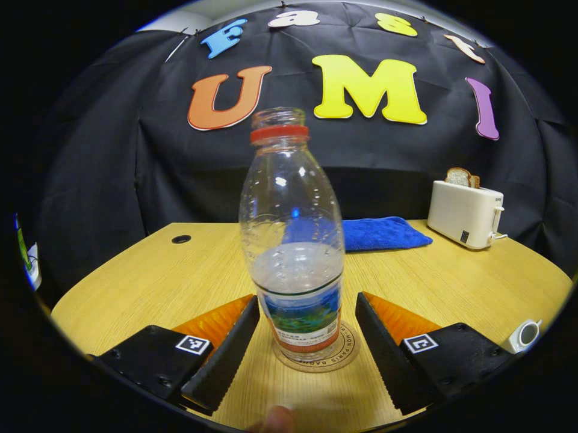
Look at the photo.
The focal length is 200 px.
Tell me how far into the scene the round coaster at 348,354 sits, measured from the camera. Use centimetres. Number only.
12.4

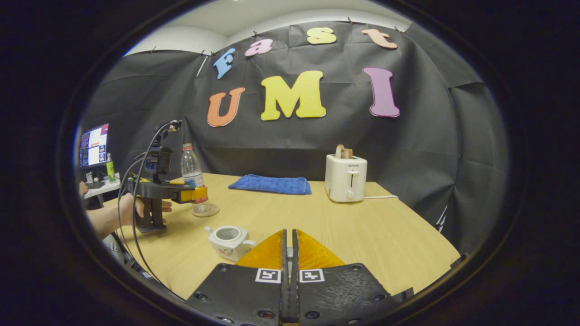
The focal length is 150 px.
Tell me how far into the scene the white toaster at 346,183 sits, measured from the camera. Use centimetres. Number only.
44.1

